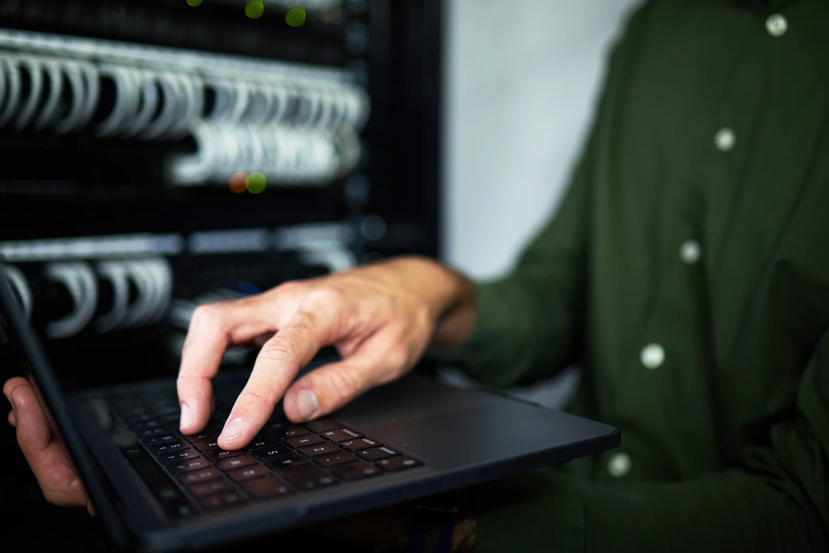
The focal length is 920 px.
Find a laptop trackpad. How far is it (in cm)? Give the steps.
Position in the image: (412, 401)
Edges: (334, 415), (501, 398)
Size in the image = √((501 - 334)² + (415 - 398)²) = 168 px
Real size ≈ 8.0 cm
Distance = focal length × real size / size in the image = 920 × 8.0 / 168 = 43.8 cm
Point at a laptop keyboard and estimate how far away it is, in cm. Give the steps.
Position in the image: (247, 465)
Edges: (118, 442), (419, 465)
Size in the image = √((419 - 118)² + (465 - 442)²) = 302 px
Real size ≈ 11.8 cm
Distance = focal length × real size / size in the image = 920 × 11.8 / 302 = 35.9 cm
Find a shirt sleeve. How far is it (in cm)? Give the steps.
Position in the image: (533, 303)
Edges: (490, 383), (586, 163)
Size in the image = √((586 - 490)² + (383 - 163)²) = 240 px
Real size ≈ 16.5 cm
Distance = focal length × real size / size in the image = 920 × 16.5 / 240 = 63.2 cm
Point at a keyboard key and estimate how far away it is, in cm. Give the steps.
Position in the image: (309, 477)
Edges: (282, 474), (336, 479)
Size in the image = √((336 - 282)² + (479 - 474)²) = 54 px
Real size ≈ 2.0 cm
Distance = focal length × real size / size in the image = 920 × 2.0 / 54 = 34.1 cm
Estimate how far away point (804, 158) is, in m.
0.50
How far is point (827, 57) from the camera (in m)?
0.51
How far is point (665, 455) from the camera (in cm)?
54.3
